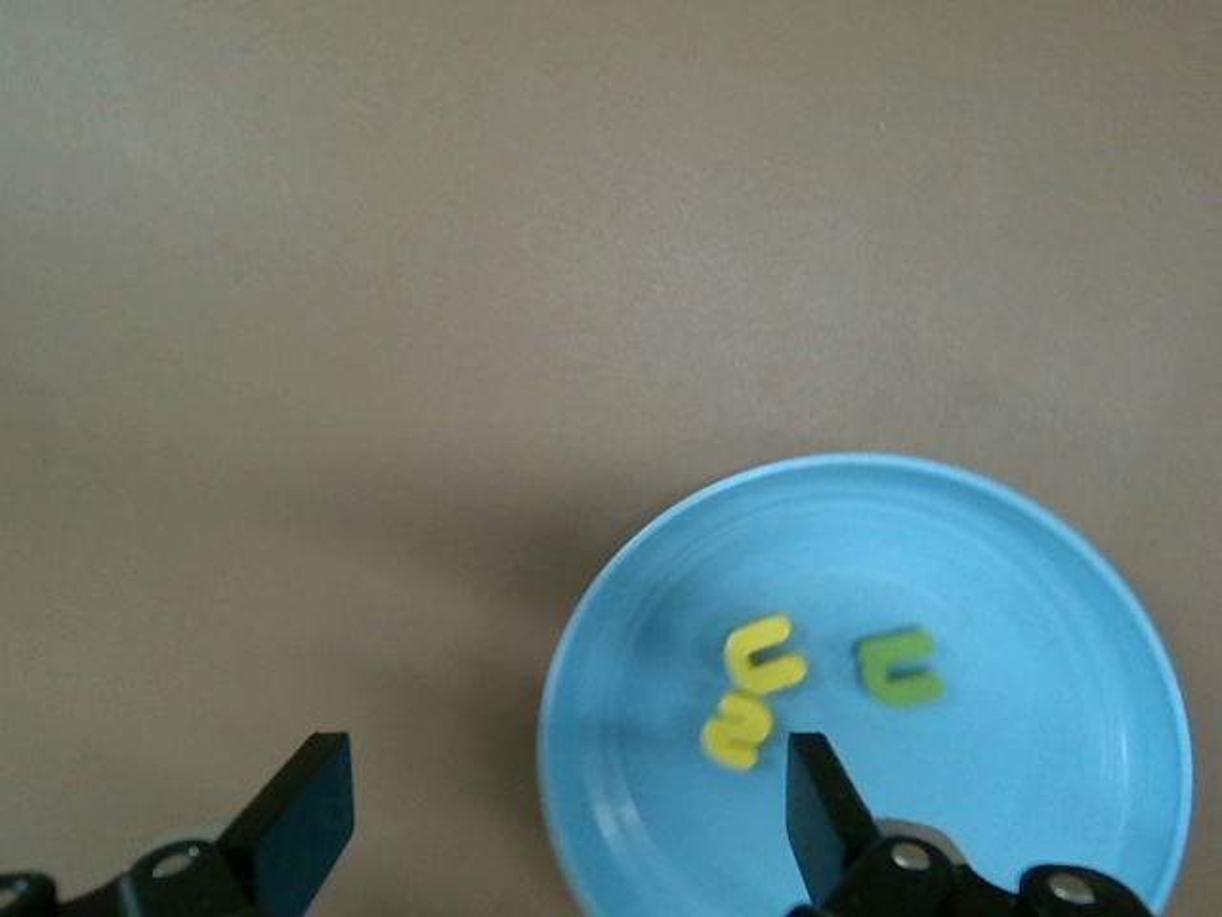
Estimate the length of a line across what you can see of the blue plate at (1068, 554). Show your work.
Physical size ≈ 18.9 cm
Opposite edges: (544, 688), (1176, 682)
Size in the image = √((1176 − 544)² + (688 − 682)²) = 632 px
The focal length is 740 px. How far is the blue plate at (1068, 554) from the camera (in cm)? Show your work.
Depth = focal length × physical size ÷ size in the image = 740 × 18.9 ÷ 632 = 22.1 cm
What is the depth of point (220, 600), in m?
0.28
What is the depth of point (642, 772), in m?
0.25
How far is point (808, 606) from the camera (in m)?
0.25
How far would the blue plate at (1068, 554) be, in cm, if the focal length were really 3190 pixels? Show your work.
Depth = focal length × physical size ÷ size in the image = 3190 × 18.9 ÷ 632 = 95.4 cm
